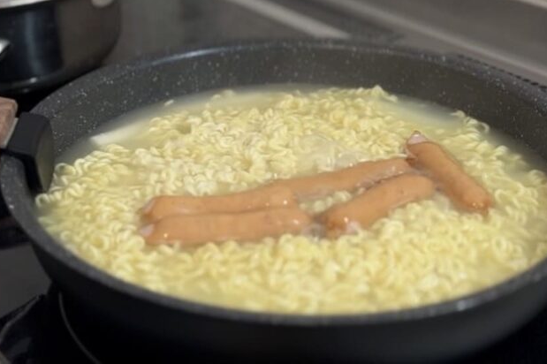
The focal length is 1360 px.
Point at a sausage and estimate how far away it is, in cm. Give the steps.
Location: (225, 226)
Edge pixels: (140, 232), (311, 219)
Apparent size = √((311 - 140)² + (232 - 219)²) = 171 px
Actual size ≈ 8.9 cm
Distance = focal length · actual size / apparent size = 1360 · 8.9 / 171 = 70.8 cm
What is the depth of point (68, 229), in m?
0.732
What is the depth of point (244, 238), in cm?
70.8
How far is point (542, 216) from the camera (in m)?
0.728
